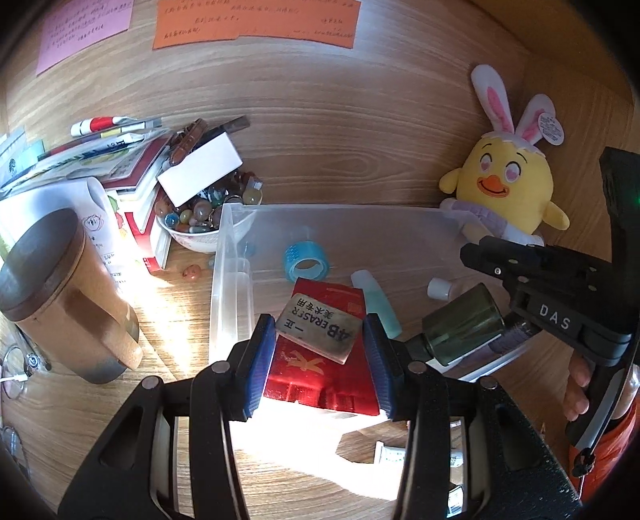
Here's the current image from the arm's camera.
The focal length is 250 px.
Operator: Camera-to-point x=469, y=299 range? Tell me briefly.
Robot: The depth is 13.8 centimetres.
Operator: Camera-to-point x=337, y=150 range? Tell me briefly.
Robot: The depth is 28.2 centimetres.
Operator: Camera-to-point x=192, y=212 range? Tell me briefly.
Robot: The depth is 19.6 centimetres.
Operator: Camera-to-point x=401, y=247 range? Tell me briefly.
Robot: The depth is 25.0 centimetres.
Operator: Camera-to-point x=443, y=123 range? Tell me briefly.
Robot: The depth is 28.2 centimetres.
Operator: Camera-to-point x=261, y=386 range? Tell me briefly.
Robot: The depth is 8.2 centimetres.
